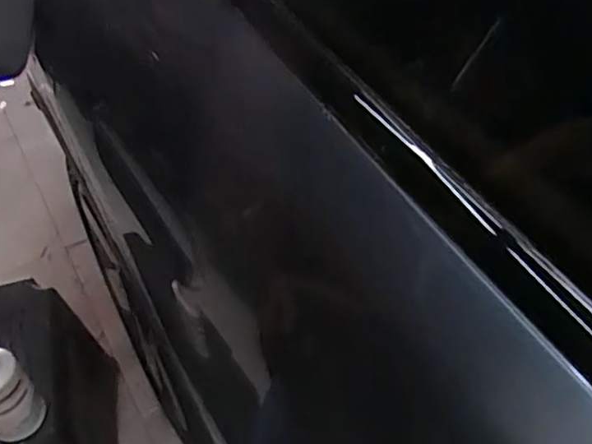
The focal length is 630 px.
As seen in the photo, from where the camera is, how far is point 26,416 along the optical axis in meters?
1.039

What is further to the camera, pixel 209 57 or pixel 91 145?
pixel 91 145

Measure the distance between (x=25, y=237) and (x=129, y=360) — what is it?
2.950 ft

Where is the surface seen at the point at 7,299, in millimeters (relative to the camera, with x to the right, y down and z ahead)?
(-582, 157, 1273)

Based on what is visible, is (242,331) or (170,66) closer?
(170,66)

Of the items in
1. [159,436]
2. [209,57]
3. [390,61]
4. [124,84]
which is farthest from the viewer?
[159,436]

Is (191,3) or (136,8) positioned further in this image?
(136,8)

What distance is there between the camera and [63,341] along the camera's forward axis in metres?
1.328

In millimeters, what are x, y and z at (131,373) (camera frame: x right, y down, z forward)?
(-451, 415, 1725)

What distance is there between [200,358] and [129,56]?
371 millimetres

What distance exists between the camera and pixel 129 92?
717 millimetres

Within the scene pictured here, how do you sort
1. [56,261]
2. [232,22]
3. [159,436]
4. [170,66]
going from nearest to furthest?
[232,22], [170,66], [159,436], [56,261]

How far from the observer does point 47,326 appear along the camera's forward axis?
4.298 feet

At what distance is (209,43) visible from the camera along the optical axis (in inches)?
22.93

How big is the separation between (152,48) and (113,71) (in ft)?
0.296

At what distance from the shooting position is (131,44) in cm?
69.9

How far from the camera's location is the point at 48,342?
1300mm

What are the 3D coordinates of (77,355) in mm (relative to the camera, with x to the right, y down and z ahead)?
(-469, 287, 1353)

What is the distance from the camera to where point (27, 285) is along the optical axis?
4.397 ft

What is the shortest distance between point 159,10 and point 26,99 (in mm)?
2164

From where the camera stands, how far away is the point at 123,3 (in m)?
0.694

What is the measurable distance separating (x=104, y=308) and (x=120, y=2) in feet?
4.331

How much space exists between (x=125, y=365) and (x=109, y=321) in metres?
0.146
